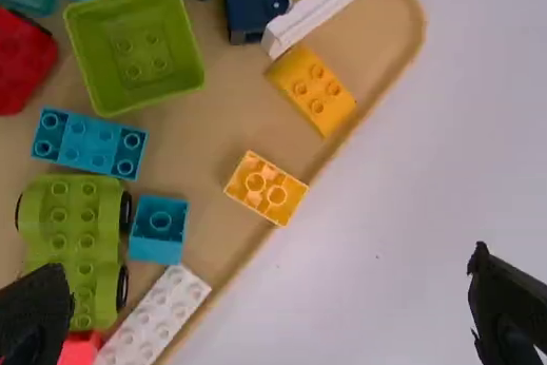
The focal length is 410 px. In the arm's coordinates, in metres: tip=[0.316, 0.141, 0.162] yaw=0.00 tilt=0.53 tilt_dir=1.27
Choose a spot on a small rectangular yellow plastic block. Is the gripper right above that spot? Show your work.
Small rectangular yellow plastic block: pixel (267, 190)
Spot straight below the gripper: (223, 195)
Gap right in the image ≈ 0.027 m
Gap up in the image ≈ 0.005 m
Image right, in the arm's axes = (cos(yaw), sin(yaw)) = (cos(0.00), sin(0.00)) = (1.000, 0.000)
Image up, in the arm's axes = (-sin(yaw), cos(yaw)) = (0.000, 1.000)
Move = gap right × image right + gap up × image up = 0.027 × (1.000, 0.000) + 0.005 × (0.000, 1.000) = (0.027, 0.005) m
New position = tip + move = (0.316, 0.141) + (0.027, 0.005) = (0.343, 0.146) m
Length of the move = √(0.027² + 0.005²) = 0.027 m
Lined up (within 0.02 m)? 0.027 ≥ 0.02, so no
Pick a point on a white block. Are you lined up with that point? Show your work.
White block: pixel (148, 330)
Spot straight below the gripper: (223, 195)
Gap right in the image ≈ -0.049 m
Gap up in the image ≈ -0.086 m
Image right, in the arm's axes = (cos(yaw), sin(yaw)) = (cos(0.00), sin(0.00)) = (1.000, 0.000)
Image up, in the arm's axes = (-sin(yaw), cos(yaw)) = (0.000, 1.000)
Move = gap right × image right + gap up × image up = -0.049 × (1.000, 0.000) + (-0.086) × (0.000, 1.000) = (-0.049, -0.086) m
New position = tip + move = (0.316, 0.141) + (-0.049, -0.086) = (0.267, 0.055) m
Length of the move = √((-0.049)² + (-0.086)²) = 0.099 m
Lined up (within 0.02 m)? 0.099 ≥ 0.02, so no
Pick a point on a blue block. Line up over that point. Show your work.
Blue block: pixel (75, 140)
Spot straight below the gripper: (223, 195)
Gap right in the image ≈ -0.089 m
Gap up in the image ≈ 0.037 m
Image right, in the arm's axes = (cos(yaw), sin(yaw)) = (cos(0.00), sin(0.00)) = (1.000, 0.000)
Image up, in the arm's axes = (-sin(yaw), cos(yaw)) = (0.000, 1.000)
Move = gap right × image right + gap up × image up = -0.089 × (1.000, 0.000) + 0.037 × (0.000, 1.000) = (-0.089, 0.037) m
New position = tip + move = (0.316, 0.141) + (-0.089, 0.037) = (0.227, 0.178) m
Length of the move = √((-0.089)² + 0.037²) = 0.096 m
Lined up to begin with (within 0.02 m)? 0.096 ≥ 0.02, so no
